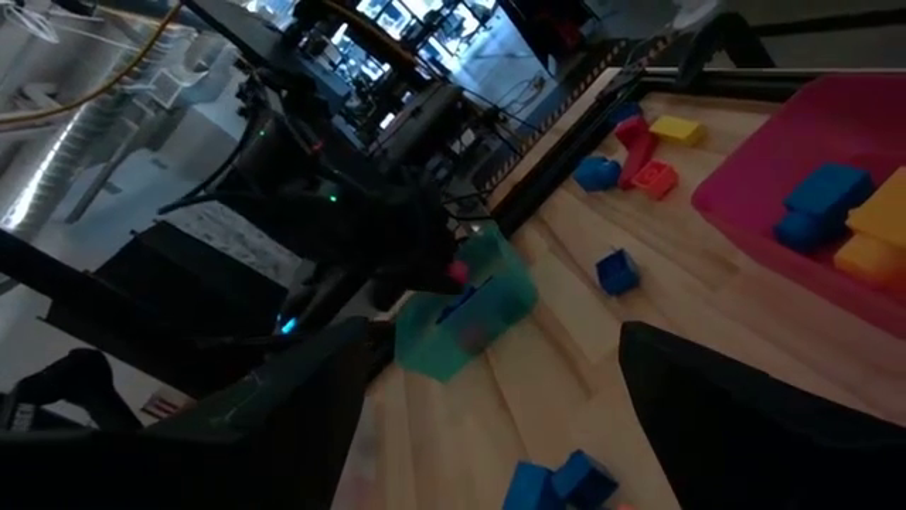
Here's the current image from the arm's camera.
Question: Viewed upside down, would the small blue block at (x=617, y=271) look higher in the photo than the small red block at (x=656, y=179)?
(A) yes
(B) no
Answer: A

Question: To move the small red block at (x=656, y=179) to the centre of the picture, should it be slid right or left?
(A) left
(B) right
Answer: A

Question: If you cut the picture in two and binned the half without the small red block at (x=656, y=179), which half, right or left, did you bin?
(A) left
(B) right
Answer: A

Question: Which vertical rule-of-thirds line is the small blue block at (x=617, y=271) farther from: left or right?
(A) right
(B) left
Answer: B

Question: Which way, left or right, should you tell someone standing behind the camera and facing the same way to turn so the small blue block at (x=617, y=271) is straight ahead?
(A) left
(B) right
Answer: B

